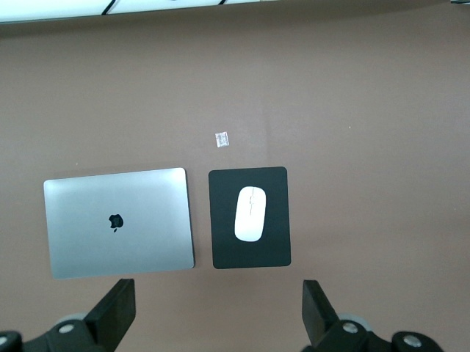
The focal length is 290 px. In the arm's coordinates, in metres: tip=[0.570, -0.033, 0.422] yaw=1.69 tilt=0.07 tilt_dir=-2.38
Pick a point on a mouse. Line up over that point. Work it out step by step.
Mouse: at (250, 214)
Where the gripper would land: (241, 203)
Gap right in the picture: about 0.016 m
Gap up in the picture: about -0.022 m
Picture right, in the arm's axes = (cos(yaw), sin(yaw)) = (cos(1.69), sin(1.69)) = (-0.119, 0.993)
Picture up, in the arm's axes = (-sin(yaw), cos(yaw)) = (-0.993, -0.119)
Move = gap right * picture right + gap up * picture up = 0.016 * (-0.119, 0.993) + (-0.022) * (-0.993, -0.119) = (0.020, 0.019) m
New position = tip + move = (0.570, -0.033) + (0.020, 0.019) = (0.590, -0.014) m
Distance to move = sqrt(0.020^2 + 0.019^2) = 0.028 m
Lined up already (within 0.02 m)? 0.028 >= 0.02, so no
